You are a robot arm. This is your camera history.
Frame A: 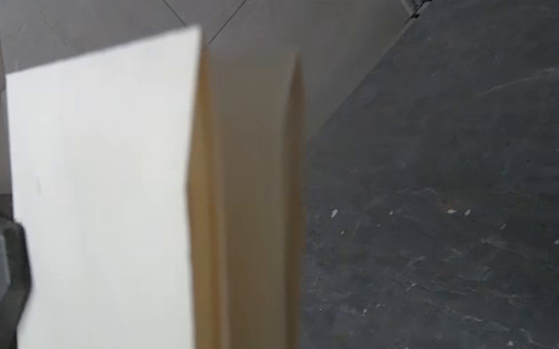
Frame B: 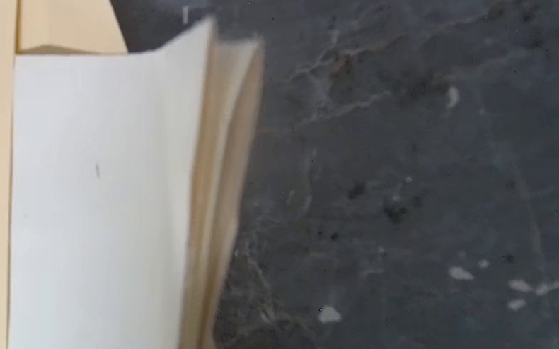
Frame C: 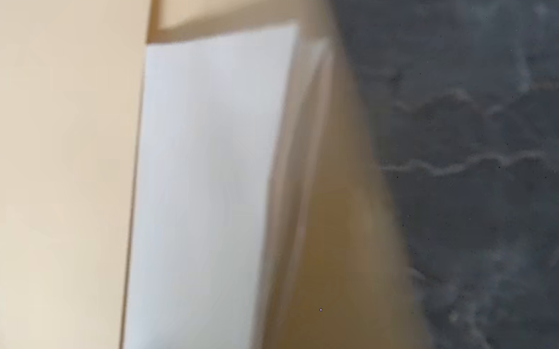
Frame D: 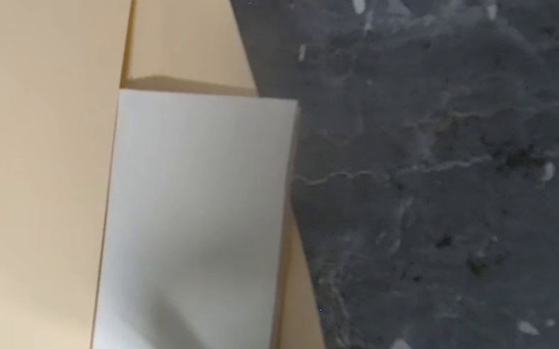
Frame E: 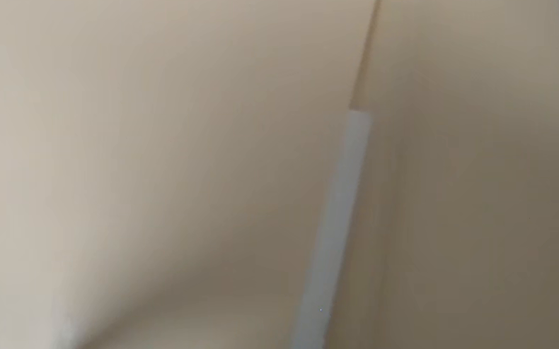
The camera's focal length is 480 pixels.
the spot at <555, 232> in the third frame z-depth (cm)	9
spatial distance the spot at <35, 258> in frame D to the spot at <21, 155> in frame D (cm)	3
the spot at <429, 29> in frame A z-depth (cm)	69
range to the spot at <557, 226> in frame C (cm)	9
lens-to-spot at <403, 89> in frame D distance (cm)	12
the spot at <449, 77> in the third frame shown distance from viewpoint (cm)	8
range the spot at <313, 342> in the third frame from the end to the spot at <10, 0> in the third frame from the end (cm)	9
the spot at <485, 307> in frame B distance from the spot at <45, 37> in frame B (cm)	11
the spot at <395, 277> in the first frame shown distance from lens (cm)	46
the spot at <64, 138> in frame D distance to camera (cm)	12
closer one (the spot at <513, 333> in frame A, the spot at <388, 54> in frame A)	spot at <513, 333> in frame A
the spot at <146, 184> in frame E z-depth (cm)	9
